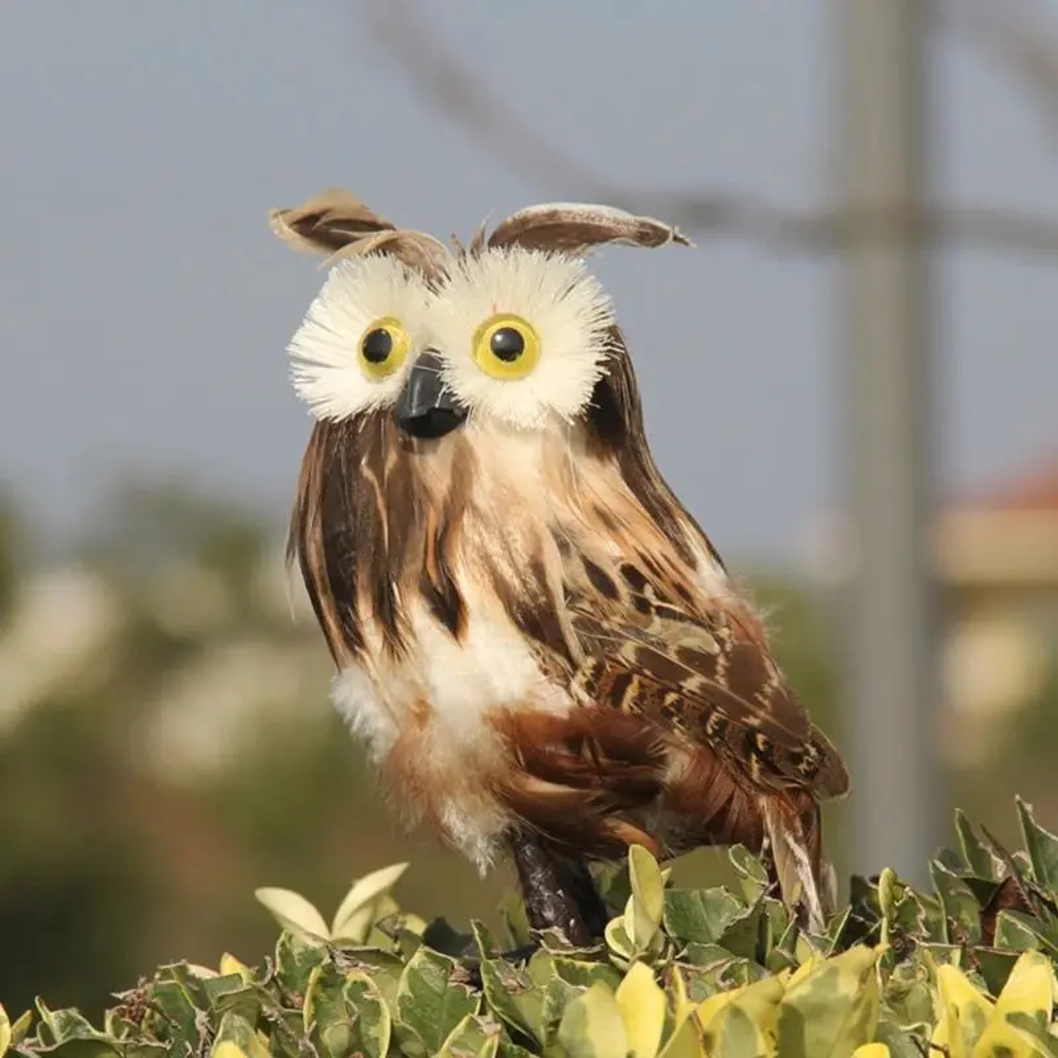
**Question:** What is the longest dimension of the owl figurine?
**Answer:** 300 mm.

**Question:** How wide must the gripper open to fit around the owl figurine?
**Answer:** 131 mm.

**Question:** What's the z-distance of the owl figurine from the camera?
**Answer:** 957 mm.

